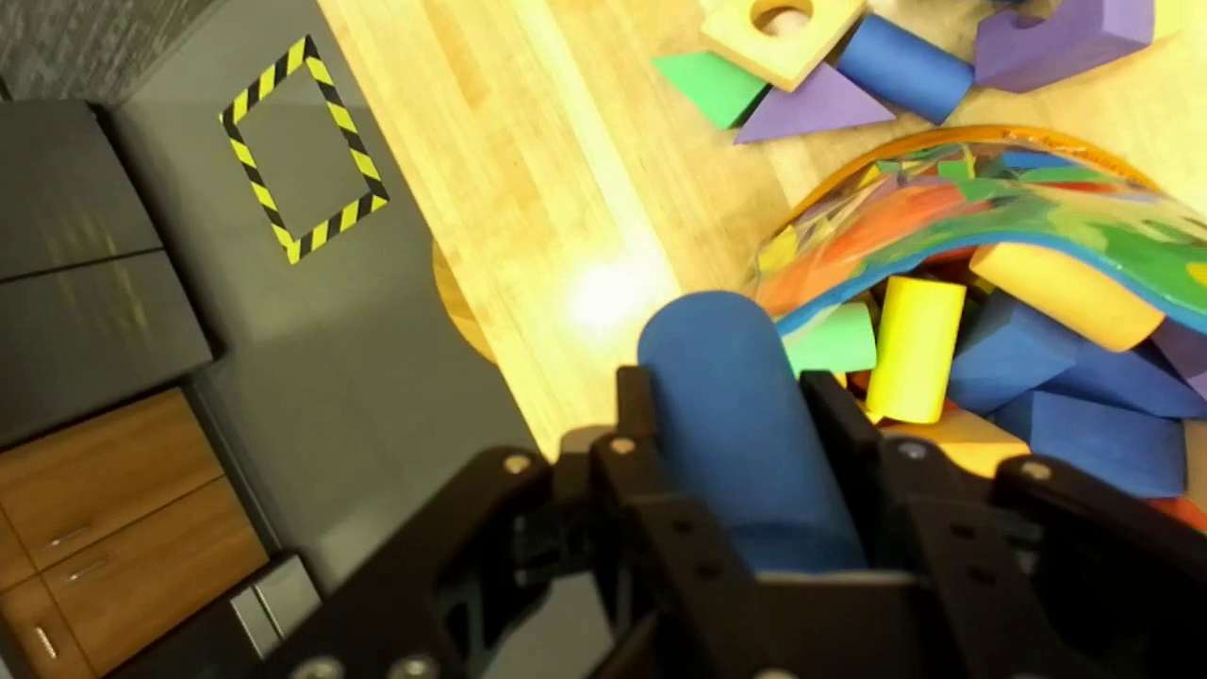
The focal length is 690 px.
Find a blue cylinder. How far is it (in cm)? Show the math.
Location: (894, 64)
Edges: (850, 40), (962, 100)
Span in pixels = sqrt((962 - 850)**2 + (100 - 40)**2) = 127 px
Actual span ~ 7.6 cm
Distance = focal length * actual span / span in pixels = 690 * 7.6 / 127 = 41.3 cm
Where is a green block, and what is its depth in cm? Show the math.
Location: (719, 86)
Edges: (673, 55), (749, 110)
Span in pixels = sqrt((749 - 673)**2 + (110 - 55)**2) = 94 px
Actual span ~ 6.5 cm
Distance = focal length * actual span / span in pixels = 690 * 6.5 / 94 = 47.7 cm
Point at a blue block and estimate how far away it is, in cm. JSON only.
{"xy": [1016, 350], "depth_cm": 34.2}
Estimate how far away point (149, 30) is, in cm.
201.1
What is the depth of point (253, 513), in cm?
245.2
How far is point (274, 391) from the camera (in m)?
2.248
